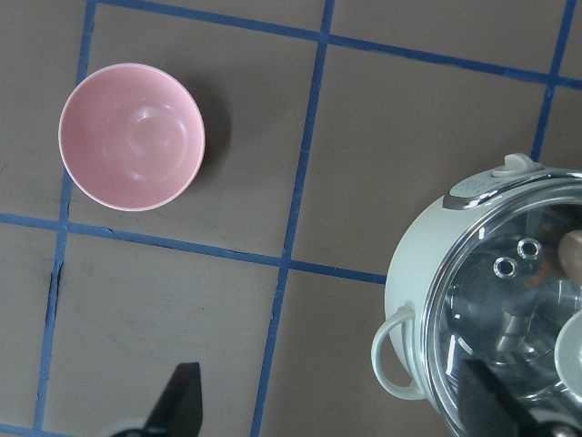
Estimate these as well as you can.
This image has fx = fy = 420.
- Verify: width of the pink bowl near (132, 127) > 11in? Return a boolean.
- false
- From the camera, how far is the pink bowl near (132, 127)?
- 0.43m or so.
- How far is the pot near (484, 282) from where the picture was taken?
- I'd estimate 0.41m.
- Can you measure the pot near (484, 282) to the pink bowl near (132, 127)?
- 0.39m or so.
